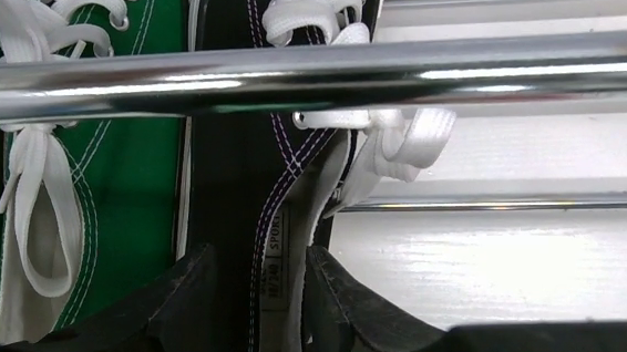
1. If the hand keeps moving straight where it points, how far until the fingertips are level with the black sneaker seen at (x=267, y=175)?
0.014 metres.
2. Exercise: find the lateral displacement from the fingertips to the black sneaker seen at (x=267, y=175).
Right: 0.003 metres.
